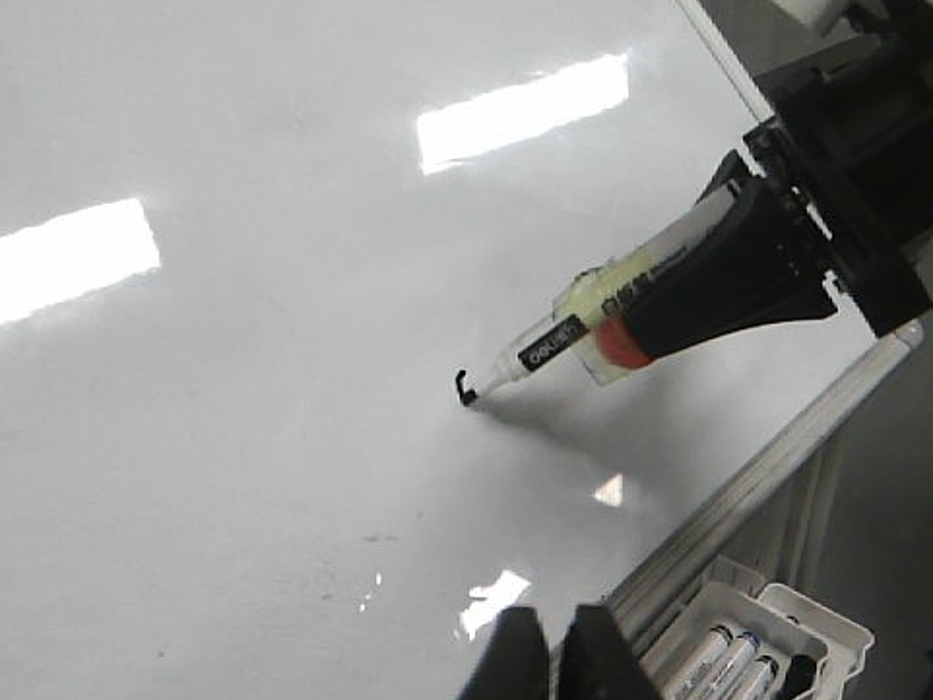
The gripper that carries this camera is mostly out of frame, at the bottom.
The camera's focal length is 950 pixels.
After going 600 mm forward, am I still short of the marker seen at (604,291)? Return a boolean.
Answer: false
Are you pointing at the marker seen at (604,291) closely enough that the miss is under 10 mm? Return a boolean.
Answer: false
